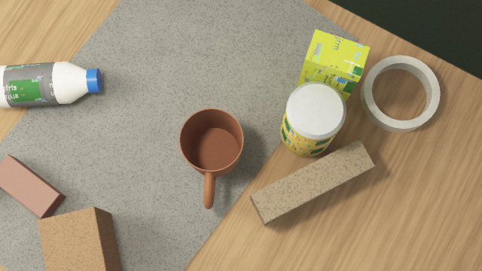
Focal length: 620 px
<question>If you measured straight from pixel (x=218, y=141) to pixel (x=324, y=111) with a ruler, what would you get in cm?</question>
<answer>17 cm</answer>
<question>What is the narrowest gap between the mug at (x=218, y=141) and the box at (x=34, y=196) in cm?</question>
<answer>16 cm</answer>
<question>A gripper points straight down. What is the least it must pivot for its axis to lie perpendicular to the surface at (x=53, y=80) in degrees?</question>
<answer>11 degrees</answer>
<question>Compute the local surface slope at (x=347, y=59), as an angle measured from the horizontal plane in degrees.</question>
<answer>0 degrees</answer>
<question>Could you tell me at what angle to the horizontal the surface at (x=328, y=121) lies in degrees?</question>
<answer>0 degrees</answer>
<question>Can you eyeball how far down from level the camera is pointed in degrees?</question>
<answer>78 degrees</answer>
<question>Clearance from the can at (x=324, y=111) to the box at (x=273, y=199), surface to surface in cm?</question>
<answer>1 cm</answer>
